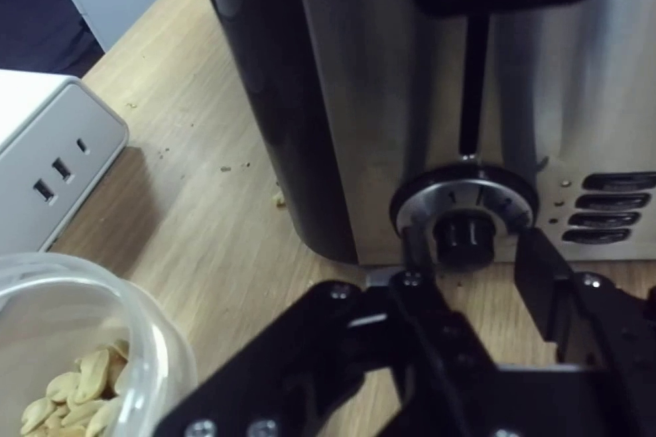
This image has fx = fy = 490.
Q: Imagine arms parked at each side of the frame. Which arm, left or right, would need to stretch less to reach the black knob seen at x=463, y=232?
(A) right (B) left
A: A
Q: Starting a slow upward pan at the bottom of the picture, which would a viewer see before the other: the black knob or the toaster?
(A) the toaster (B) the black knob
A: B
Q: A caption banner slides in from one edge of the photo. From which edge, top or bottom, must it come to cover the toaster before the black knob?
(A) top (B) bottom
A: A
